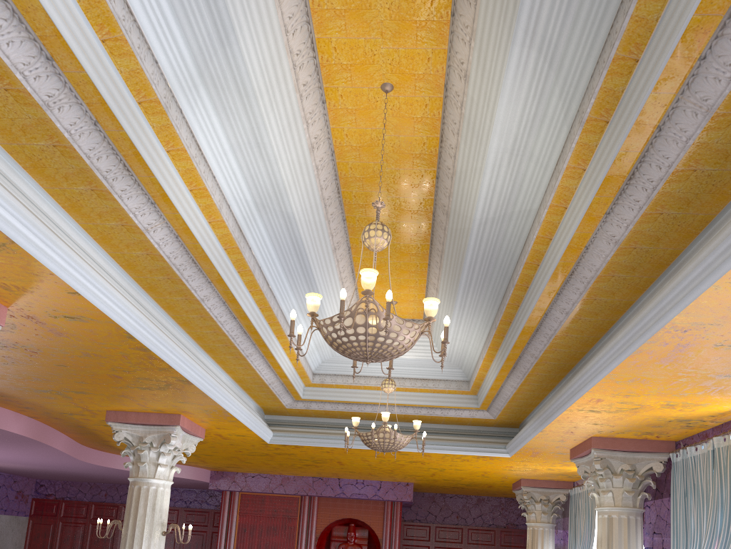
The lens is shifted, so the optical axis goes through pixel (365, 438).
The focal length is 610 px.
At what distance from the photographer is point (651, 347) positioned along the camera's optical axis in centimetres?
456

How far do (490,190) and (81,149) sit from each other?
9.59ft

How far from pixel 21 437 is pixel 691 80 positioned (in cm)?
952

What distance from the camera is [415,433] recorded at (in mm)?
7981

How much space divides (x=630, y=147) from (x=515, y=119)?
0.93 meters

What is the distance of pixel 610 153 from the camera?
11.4 ft

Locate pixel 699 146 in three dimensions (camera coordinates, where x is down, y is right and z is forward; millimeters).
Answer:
(-1518, 1732, 3172)

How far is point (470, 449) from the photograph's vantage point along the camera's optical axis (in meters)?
9.97

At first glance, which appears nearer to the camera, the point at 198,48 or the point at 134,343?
the point at 198,48

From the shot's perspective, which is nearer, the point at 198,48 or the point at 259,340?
the point at 198,48

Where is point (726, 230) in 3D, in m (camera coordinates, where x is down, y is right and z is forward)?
(-1.08, 1.87, 3.17)

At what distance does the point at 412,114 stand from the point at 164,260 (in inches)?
88.8

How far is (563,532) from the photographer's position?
43.2 ft

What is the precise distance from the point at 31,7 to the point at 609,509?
764 centimetres

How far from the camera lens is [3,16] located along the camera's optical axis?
2732 mm

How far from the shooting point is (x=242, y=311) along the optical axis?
618cm

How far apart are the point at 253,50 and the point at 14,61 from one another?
136cm

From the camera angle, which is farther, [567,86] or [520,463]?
[520,463]

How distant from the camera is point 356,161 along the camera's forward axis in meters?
5.34

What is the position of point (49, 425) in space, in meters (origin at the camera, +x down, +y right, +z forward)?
(-0.22, -5.14, 9.95)

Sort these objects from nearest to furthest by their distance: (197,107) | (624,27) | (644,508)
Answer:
(624,27) → (197,107) → (644,508)

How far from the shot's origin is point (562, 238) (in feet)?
14.8

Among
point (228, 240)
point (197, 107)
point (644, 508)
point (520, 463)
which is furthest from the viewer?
point (520, 463)
